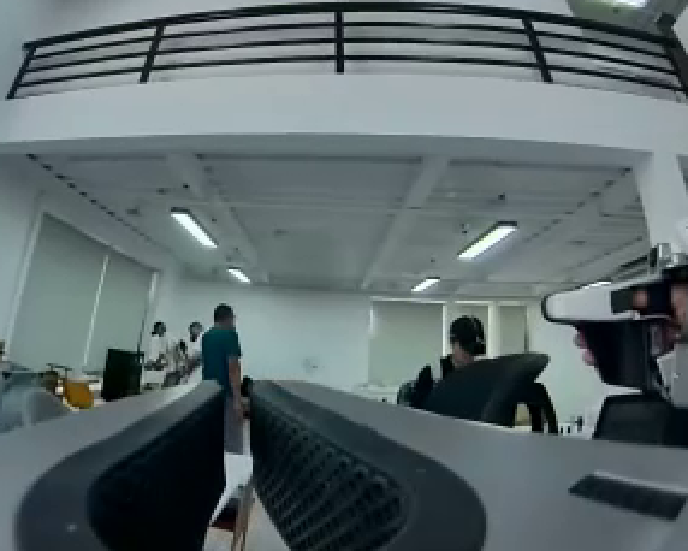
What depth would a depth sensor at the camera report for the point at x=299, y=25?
Approx. 2.28 m

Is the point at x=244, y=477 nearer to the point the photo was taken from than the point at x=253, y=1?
Yep

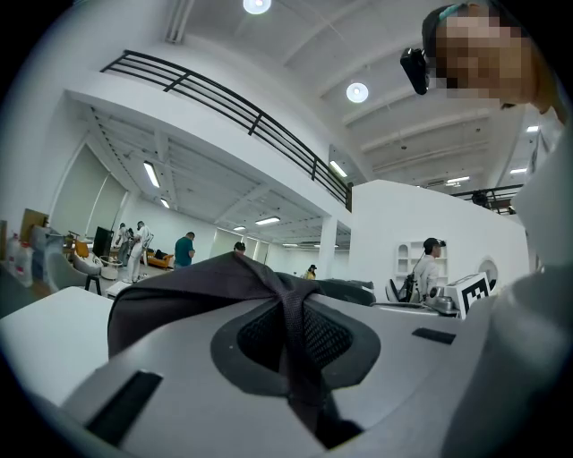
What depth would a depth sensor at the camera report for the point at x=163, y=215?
Approx. 4.32 m

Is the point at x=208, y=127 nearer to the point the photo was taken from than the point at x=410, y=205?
Yep

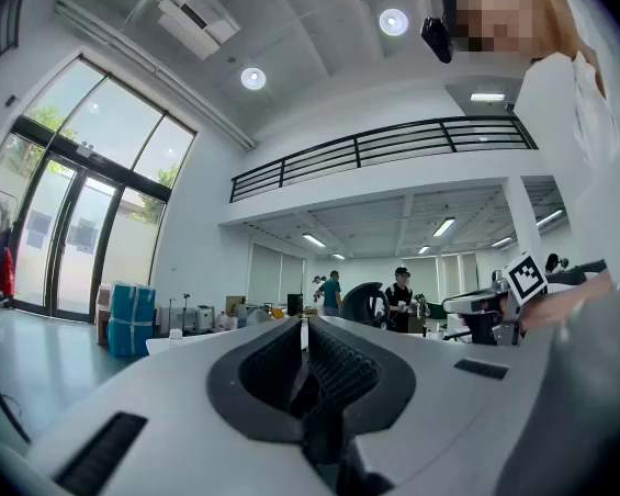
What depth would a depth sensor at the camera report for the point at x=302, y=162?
Approx. 2.95 m

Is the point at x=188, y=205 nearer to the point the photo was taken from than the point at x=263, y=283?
Yep

